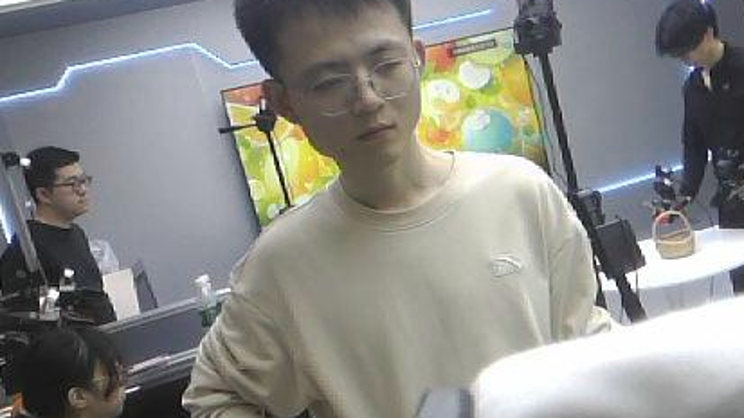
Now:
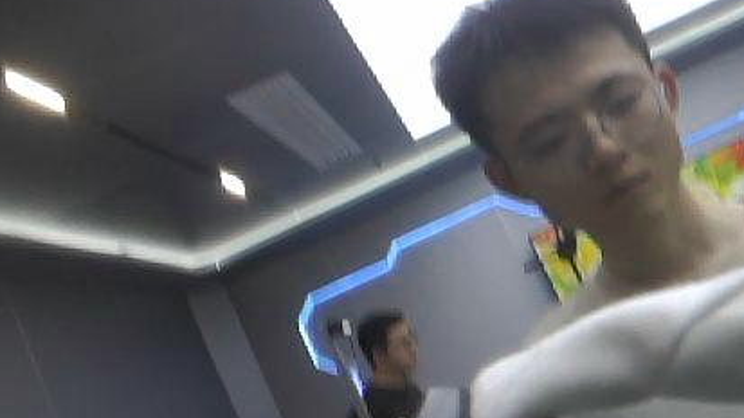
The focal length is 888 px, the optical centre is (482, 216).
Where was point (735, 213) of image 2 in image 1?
[446, 164]
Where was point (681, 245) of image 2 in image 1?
[403, 182]
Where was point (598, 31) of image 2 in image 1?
[382, 4]
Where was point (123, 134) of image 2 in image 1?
out of view
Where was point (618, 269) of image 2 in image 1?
[351, 190]
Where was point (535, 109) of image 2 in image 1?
[321, 55]
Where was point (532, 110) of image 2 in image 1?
[318, 56]
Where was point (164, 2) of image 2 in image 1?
out of view
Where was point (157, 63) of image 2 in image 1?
out of view
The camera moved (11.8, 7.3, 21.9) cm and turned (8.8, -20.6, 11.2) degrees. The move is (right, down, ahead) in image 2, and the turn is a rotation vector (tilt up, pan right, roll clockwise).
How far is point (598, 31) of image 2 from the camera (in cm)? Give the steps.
Match in image 1: (382, 4)
Lens distortion: small
Without the rotation = (382, 4) rotated by (-8.8, 20.6, -11.2) degrees = (677, 134)
Parallax in y = 134 - 31 = 103 px
Pixels from centre = 134 - 216 = -82 px
Depth = (focal length × move down - pixels from centre × move ahead) / parallax = (888 × 7.3 - (-82) × 21.9) / 103 = (6482.4 - (-1795.8)) / 103 = 8278.2 / 103 = 80.4 cm
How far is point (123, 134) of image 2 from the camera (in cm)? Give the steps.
Match in image 1: out of view, so can't triangulate
Depth by eye ≈ 386.5 cm
